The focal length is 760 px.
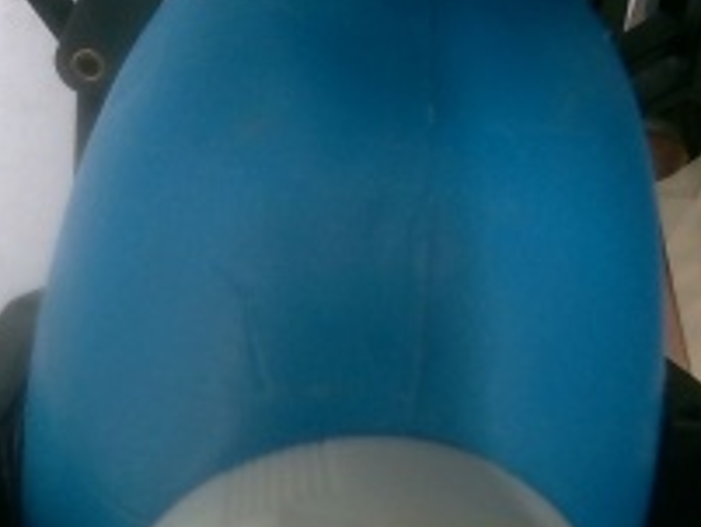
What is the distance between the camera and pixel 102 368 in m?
0.068

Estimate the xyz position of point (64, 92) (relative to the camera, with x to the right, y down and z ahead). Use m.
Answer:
(-0.117, -0.070, 0.296)

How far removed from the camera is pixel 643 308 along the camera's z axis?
0.075 meters

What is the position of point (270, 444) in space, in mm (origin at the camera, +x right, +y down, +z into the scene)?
(-7, 16, 64)

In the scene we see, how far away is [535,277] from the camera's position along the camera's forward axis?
6.9cm

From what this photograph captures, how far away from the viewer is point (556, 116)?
0.073 metres

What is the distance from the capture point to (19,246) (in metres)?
0.313

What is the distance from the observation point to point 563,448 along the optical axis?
0.070 metres

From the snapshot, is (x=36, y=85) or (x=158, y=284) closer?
(x=158, y=284)

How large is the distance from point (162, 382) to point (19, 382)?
24 millimetres

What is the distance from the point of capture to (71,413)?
6.9 centimetres

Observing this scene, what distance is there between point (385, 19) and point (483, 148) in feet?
0.051

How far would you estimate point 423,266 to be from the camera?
6.6 centimetres

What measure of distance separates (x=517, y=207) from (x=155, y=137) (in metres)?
0.033

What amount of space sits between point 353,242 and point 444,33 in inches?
0.87

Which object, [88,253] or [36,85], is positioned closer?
[88,253]

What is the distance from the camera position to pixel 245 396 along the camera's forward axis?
0.064 m

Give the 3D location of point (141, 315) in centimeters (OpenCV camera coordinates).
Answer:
(-1.9, 0.5, 6.7)

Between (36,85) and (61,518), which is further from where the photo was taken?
(36,85)

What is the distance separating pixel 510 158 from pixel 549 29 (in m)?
0.016

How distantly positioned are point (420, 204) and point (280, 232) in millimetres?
12
